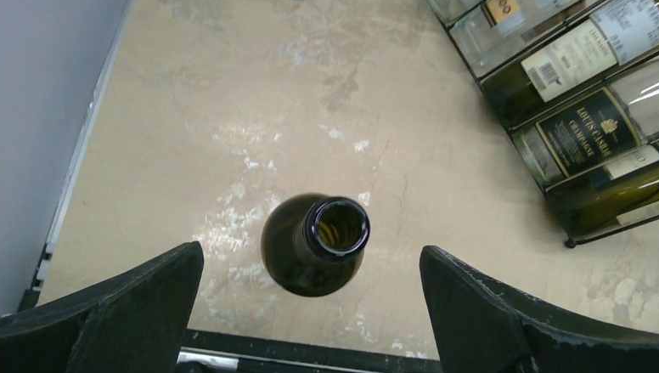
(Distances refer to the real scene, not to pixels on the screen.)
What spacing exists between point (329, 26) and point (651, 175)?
1.386 ft

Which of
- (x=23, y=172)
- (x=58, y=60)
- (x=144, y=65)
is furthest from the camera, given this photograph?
(x=144, y=65)

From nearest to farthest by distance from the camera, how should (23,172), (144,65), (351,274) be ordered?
(351,274), (23,172), (144,65)

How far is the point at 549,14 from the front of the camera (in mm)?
431

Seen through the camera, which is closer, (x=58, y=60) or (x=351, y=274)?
(x=351, y=274)

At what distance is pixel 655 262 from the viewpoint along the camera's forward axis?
50.3cm

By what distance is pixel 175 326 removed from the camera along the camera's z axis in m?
0.12

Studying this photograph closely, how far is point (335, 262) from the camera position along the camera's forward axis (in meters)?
0.16

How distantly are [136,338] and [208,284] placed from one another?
337 mm

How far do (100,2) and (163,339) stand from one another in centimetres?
50.0

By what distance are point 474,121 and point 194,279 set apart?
468mm

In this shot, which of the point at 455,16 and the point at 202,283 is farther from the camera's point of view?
the point at 455,16

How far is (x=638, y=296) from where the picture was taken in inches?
19.21

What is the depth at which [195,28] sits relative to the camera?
48.0 cm

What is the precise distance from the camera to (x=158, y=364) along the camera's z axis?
0.355 ft

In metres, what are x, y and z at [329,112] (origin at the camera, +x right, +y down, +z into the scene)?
(0.001, -0.097, 0.481)

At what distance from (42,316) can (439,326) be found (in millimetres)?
109

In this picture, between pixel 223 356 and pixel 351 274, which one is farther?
pixel 223 356

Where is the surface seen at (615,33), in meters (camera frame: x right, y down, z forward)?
(0.304, -0.163, 0.387)

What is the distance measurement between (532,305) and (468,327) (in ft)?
0.06

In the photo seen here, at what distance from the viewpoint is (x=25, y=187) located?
1.263 feet

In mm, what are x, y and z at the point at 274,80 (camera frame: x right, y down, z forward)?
(-72, -139, 480)

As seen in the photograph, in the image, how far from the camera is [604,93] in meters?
0.40
